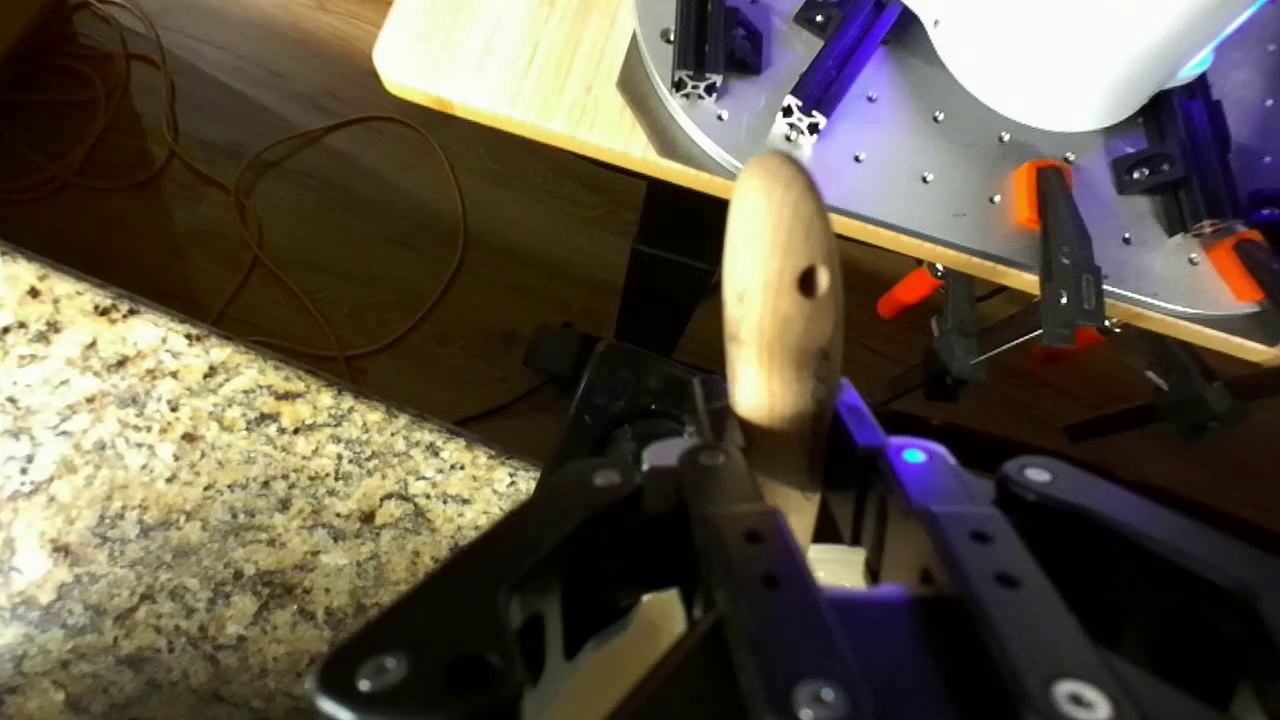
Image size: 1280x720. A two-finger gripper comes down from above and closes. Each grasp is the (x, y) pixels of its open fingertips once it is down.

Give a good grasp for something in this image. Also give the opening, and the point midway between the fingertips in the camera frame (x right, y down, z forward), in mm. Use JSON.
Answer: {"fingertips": [[1014, 277], [1085, 336]], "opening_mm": 48, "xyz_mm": [216, -29, 392]}

